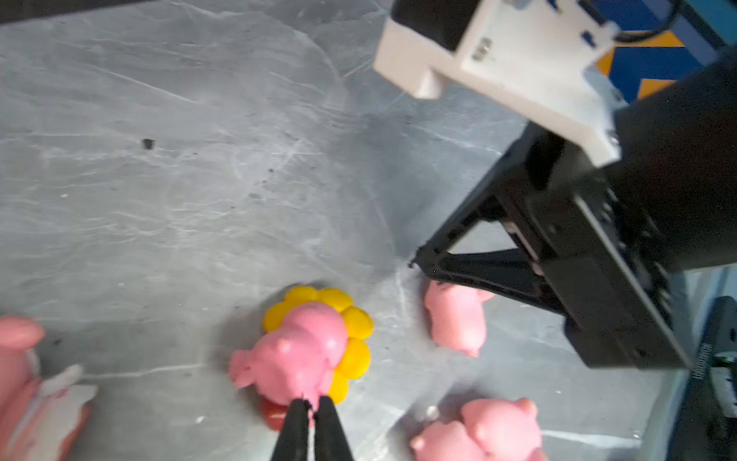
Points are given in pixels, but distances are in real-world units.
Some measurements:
need distance the spot at pixel (396,334) to the spot at pixel (612,448) -> Straight line: 174mm.
From this vantage point, how far off is the spot at pixel (706,287)? -> Looks like 410mm.
The spot at pixel (183,235) — depth? -> Approximately 175mm.
how much behind the spot at pixel (461,212) is the spot at pixel (612,448) -> Looks like 103mm.
Of the two, the spot at pixel (426,27) and the spot at pixel (396,334), which one is farther back? -> The spot at pixel (396,334) is the farther one.
depth from camera for the spot at pixel (641,384) -> I'd estimate 310mm.
